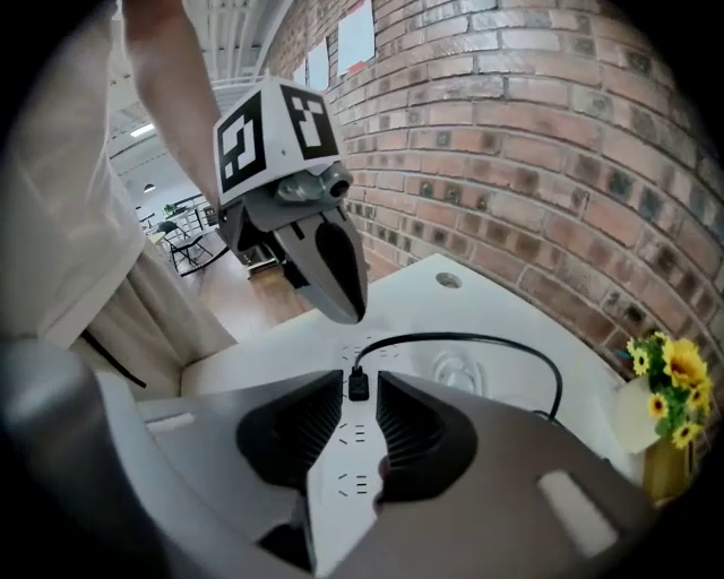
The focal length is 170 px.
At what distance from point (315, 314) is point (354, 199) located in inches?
21.99

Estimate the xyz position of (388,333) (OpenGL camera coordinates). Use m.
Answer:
(0.039, -0.067, -0.241)

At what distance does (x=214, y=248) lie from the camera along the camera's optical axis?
2305 mm

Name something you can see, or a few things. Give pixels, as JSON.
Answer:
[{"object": "black cord", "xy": [476, 338]}, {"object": "power strip", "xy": [346, 485]}]

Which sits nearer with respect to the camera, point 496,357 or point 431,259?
point 496,357

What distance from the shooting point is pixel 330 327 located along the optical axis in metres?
0.252

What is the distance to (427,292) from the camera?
0.312 metres

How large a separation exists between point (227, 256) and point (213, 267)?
1.004 ft

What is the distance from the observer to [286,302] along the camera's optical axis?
1419 millimetres

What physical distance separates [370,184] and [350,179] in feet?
1.652

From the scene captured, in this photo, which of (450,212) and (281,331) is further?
(450,212)

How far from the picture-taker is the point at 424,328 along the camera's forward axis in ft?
0.807

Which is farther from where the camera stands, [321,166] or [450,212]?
[450,212]

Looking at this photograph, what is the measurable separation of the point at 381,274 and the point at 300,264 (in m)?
0.603

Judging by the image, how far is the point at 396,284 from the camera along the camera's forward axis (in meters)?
0.334

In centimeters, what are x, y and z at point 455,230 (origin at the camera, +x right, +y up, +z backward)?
(22.9, 14.0, -37.5)

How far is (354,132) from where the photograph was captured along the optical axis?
48.8cm

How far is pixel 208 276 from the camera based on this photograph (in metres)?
1.780
